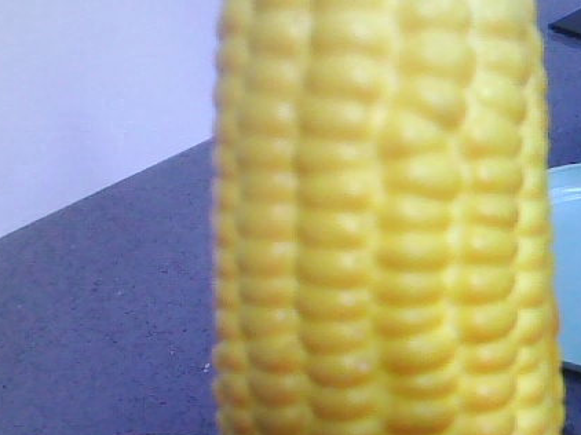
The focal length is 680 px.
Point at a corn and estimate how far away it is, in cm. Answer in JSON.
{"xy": [390, 384], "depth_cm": 7.5}
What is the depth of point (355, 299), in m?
0.074
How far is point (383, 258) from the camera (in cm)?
7.3
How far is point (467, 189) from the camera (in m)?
0.074
